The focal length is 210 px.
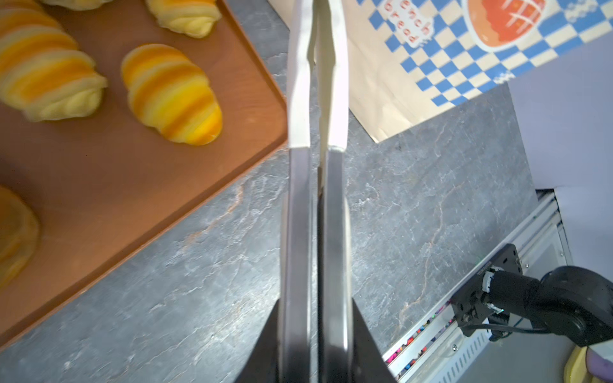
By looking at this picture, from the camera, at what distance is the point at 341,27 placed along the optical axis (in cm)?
7.5

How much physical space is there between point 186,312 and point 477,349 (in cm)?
47.7

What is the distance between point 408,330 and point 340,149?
365 mm

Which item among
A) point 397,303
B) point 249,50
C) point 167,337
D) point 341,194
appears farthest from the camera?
point 397,303

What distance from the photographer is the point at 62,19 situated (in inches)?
7.46

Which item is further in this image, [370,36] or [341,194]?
[370,36]

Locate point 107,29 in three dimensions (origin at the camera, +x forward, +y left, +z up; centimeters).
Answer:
(20.2, 19.1, 14.0)

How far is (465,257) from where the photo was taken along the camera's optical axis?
0.383 metres

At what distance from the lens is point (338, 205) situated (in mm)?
68

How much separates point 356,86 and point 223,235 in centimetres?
22.2

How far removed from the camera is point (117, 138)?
7.86 inches

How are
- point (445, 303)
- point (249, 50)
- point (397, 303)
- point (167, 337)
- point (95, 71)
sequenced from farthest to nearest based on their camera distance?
point (445, 303) → point (397, 303) → point (249, 50) → point (167, 337) → point (95, 71)

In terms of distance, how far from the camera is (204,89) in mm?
198

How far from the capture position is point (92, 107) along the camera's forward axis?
0.183 metres

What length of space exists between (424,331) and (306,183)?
0.390 metres

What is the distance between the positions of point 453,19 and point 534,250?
555 mm

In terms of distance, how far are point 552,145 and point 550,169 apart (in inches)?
2.31

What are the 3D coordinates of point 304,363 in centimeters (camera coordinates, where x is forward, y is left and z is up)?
(5.9, 0.2, -4.5)

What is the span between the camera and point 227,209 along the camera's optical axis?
9.29 inches

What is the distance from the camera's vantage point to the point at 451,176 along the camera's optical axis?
38.0cm

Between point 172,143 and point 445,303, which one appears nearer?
point 172,143

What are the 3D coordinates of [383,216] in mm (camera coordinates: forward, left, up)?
(317, -107, -38)

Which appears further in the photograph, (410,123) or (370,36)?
(410,123)
